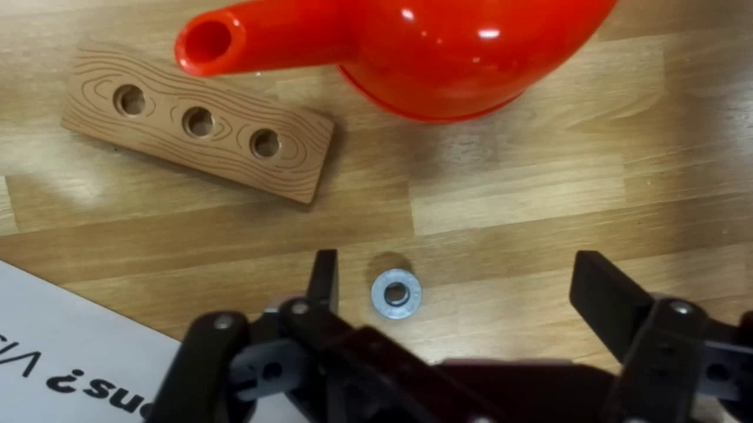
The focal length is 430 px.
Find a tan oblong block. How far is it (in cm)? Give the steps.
Position in the image: (223, 143)
Endpoints: (69, 79), (323, 159)
Size in the image = sqrt((323 - 69)^2 + (159 - 79)^2) = 266 px
True size ≈ 11.1 cm
Distance from the camera = focal length * true size / size in the image = 430 * 11.1 / 266 = 17.9 cm
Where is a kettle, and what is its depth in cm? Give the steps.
Position in the image: (440, 57)
Endpoints: (177, 61), (563, 61)
Size in the image = 563 - 177 = 386 px
True size ≈ 10.6 cm
Distance from the camera = focal length * true size / size in the image = 430 * 10.6 / 386 = 11.8 cm
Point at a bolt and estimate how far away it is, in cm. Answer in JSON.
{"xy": [223, 322], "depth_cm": 10.6}
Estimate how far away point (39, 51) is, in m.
0.188
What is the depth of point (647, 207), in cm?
21.1
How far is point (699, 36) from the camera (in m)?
0.202
